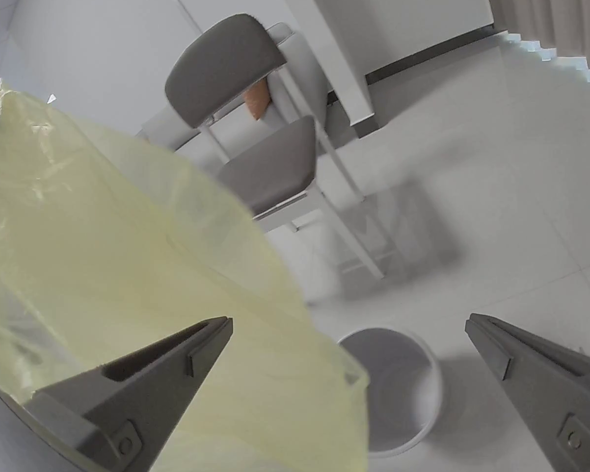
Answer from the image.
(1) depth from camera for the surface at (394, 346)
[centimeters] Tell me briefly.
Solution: The camera sees the surface at (394, 346) at a depth of 48.9 centimeters.
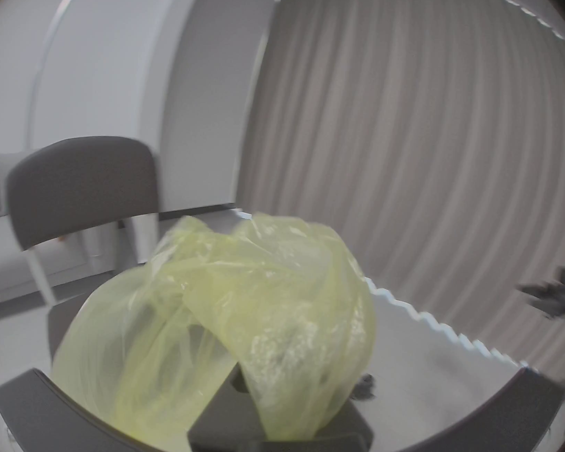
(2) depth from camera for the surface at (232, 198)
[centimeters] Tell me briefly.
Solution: The camera sees the surface at (232, 198) at a depth of 216.8 centimeters.
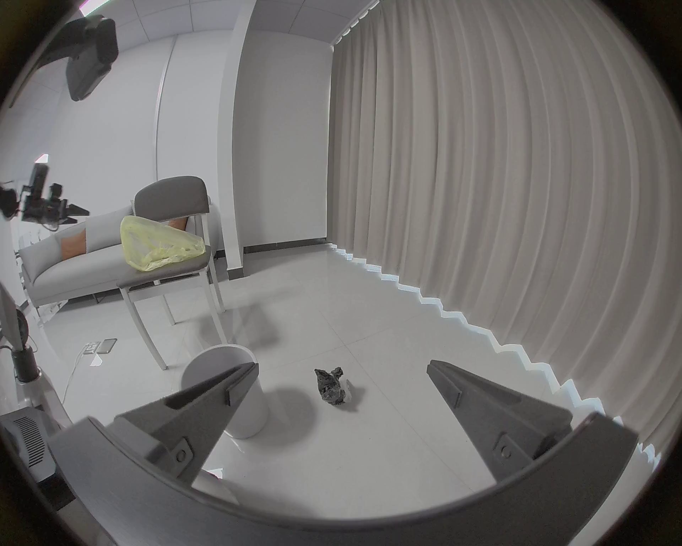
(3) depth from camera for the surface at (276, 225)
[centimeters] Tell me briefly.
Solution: The camera sees the surface at (276, 225) at a depth of 215.7 centimeters.
